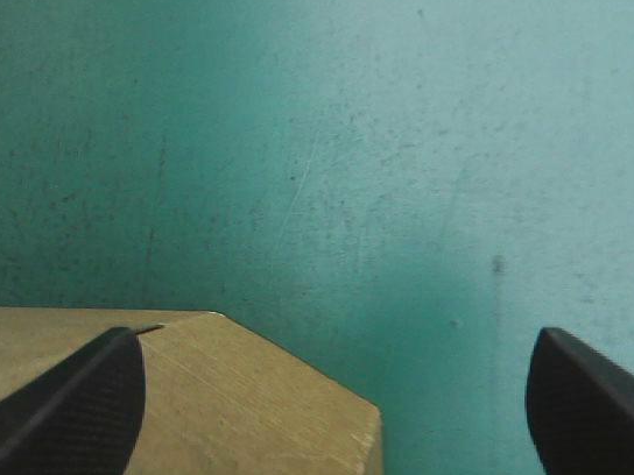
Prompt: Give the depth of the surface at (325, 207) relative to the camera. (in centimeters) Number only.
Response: 31.7

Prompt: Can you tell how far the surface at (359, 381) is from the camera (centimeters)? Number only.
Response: 30.8

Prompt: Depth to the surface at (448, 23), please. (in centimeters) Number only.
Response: 31.6

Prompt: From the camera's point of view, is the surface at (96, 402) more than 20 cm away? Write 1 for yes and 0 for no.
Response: 0

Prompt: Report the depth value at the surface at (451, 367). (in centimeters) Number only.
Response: 30.1

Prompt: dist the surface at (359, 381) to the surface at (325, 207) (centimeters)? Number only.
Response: 9.5

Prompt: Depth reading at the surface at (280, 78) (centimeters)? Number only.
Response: 32.6

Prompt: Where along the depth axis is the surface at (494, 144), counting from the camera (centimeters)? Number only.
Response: 30.6

